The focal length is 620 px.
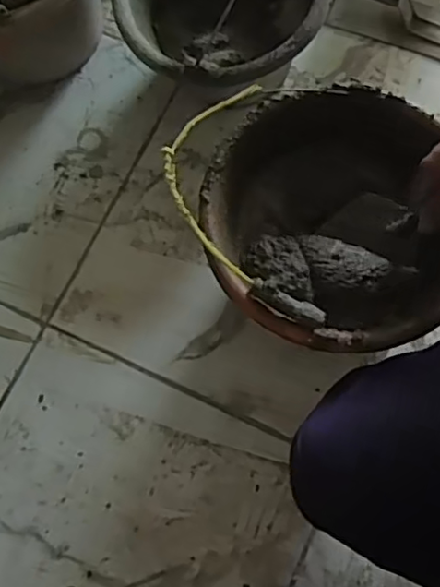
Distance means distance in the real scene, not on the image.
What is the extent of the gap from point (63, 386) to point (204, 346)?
0.180 m

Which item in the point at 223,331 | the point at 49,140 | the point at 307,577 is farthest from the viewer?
the point at 49,140

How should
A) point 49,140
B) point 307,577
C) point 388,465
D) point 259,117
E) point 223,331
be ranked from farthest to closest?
point 49,140
point 223,331
point 307,577
point 259,117
point 388,465

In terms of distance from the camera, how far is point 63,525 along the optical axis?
76.2cm

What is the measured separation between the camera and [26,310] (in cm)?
82.7

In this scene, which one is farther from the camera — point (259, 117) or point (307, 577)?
point (307, 577)

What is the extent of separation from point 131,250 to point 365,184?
319 millimetres

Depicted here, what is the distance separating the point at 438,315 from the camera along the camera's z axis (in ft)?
1.903

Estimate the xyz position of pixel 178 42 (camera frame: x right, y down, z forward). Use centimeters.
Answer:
(-5.4, -32.9, 79.4)

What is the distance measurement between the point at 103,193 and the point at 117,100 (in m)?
0.146

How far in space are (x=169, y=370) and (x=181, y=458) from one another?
0.104 m

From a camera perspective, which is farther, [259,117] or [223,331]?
[223,331]

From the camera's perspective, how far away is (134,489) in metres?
0.761

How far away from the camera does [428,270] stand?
59.9 centimetres

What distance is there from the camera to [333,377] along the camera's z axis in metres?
0.767

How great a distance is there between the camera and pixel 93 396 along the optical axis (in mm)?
790

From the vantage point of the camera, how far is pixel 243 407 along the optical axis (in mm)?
767

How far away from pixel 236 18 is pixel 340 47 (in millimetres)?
168

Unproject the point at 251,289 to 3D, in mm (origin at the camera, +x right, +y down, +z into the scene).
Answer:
(30, -5, 574)

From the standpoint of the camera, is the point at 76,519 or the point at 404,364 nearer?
the point at 404,364

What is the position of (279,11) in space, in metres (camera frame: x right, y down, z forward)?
(0.076, -0.365, 0.768)

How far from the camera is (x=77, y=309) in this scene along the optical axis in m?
0.817

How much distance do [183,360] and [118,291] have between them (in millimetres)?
124
